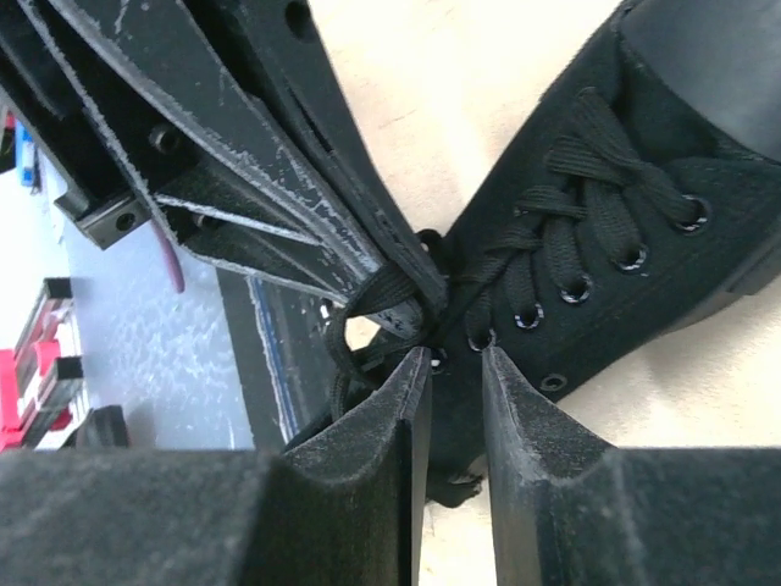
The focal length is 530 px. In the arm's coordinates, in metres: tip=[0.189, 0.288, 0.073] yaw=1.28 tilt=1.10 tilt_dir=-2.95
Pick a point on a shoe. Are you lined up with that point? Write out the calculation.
Shoe: pixel (712, 128)
Where the gripper would land if lowered vertically: (571, 344)
Error right in the image: about 0.063 m
Error up in the image: about 0.055 m
Image right, in the arm's axes = (cos(yaw), sin(yaw)) = (cos(1.28), sin(1.28)) = (0.287, 0.958)
Image up, in the arm's axes = (-sin(yaw), cos(yaw)) = (-0.958, 0.287)
Move = error right * image right + error up * image up = 0.063 * (0.287, 0.958) + 0.055 * (-0.958, 0.287) = (-0.035, 0.076) m
Target = tip + move = (0.189, 0.288) + (-0.035, 0.076) = (0.154, 0.364) m
Distance to move = sqrt((-0.035)^2 + 0.076^2) = 0.084 m
Lined up (within 0.02 m)? 0.084 >= 0.02, so no
